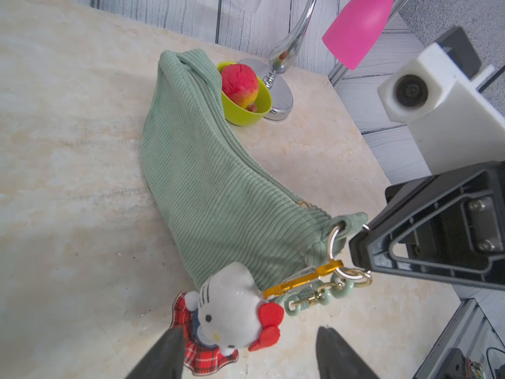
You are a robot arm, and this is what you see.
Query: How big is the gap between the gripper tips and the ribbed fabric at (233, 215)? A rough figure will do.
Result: 0.09 m
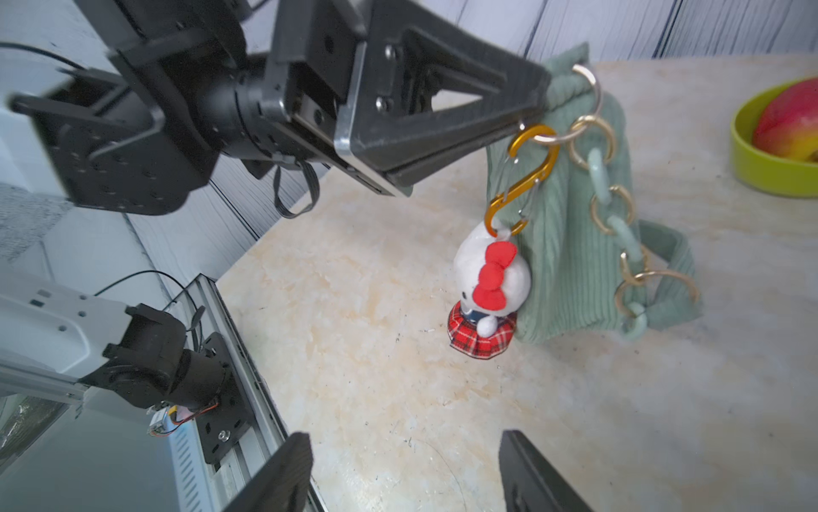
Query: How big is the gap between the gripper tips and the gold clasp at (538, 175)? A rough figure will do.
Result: 0.12 m
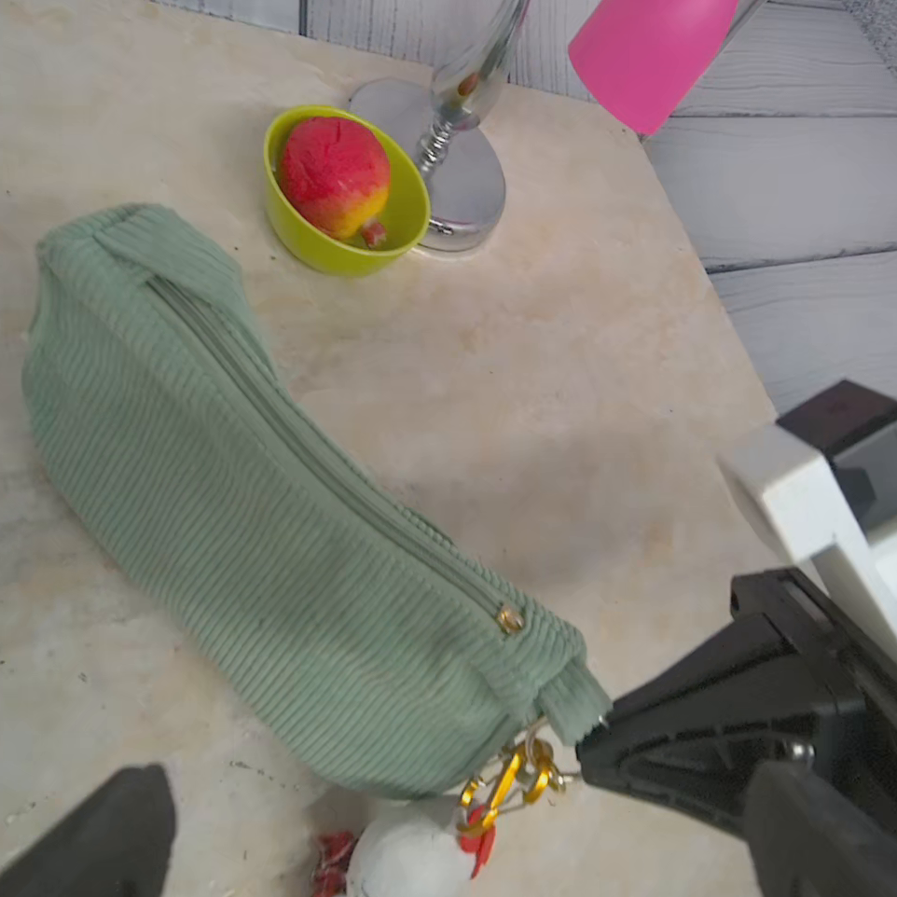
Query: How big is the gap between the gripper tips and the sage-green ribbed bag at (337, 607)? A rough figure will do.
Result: 0.16 m
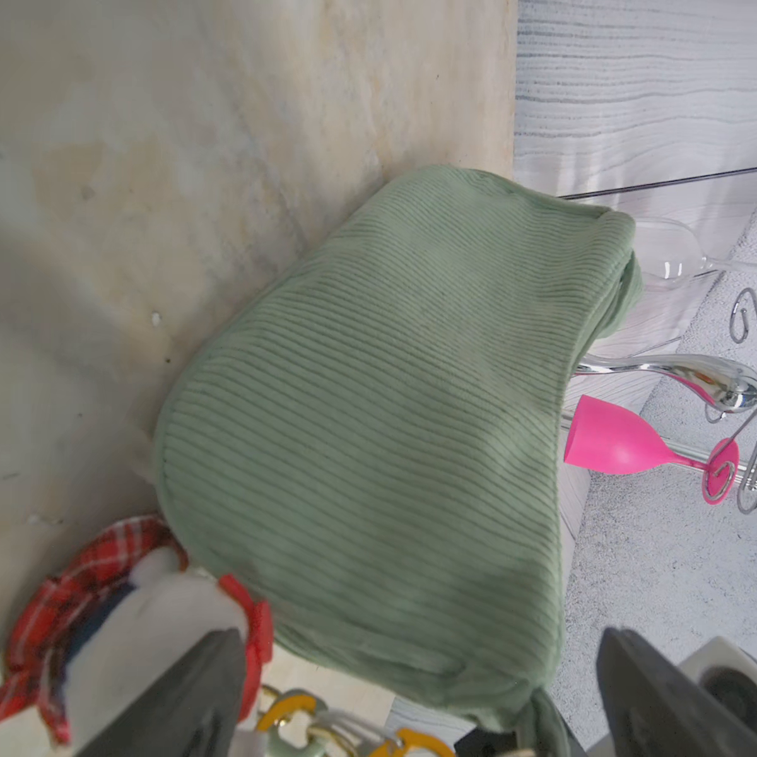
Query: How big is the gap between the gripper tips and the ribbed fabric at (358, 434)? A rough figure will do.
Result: 0.06 m
